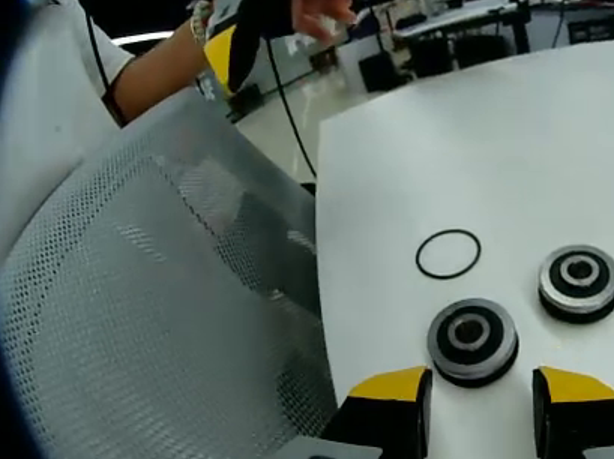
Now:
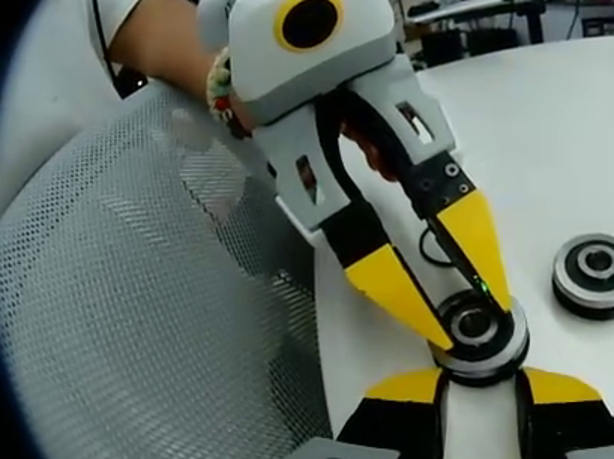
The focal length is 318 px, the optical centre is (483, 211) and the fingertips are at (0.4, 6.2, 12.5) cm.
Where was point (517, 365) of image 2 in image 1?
[509, 367]
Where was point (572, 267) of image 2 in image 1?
[556, 276]
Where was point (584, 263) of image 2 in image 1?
[566, 272]
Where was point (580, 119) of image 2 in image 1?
[566, 130]
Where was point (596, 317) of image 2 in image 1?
[578, 321]
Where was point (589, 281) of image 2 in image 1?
[571, 288]
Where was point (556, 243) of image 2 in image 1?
[541, 254]
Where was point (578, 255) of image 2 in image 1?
[561, 265]
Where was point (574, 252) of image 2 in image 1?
[557, 263]
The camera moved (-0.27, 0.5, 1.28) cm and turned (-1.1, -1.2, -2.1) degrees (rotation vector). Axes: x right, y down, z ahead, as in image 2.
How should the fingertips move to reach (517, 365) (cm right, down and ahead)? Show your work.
Match in image 1: (509, 367)
Lens distortion: too large to triangulate
Depth by eye ≈ 11.7 cm
Right of the camera ≈ 1.4 cm
Down from the camera ≈ 6.2 cm
Offset = (right, down, depth) - fingertips = (1.4, 6.2, 11.7) - (0.4, 6.2, 12.5) = (1.0, 0.0, -0.8) cm
Is that point where the fingertips would close? yes
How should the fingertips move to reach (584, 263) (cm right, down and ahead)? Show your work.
Match in image 1: (566, 272)
Lens distortion: too large to triangulate
Depth by eye ≈ 13.7 cm
Right of the camera ≈ 4.6 cm
Down from the camera ≈ 2.3 cm
Offset = (right, down, depth) - fingertips = (4.6, 2.3, 13.7) - (0.4, 6.2, 12.5) = (4.2, -3.9, 1.2) cm
Is that point where the fingertips would close? no
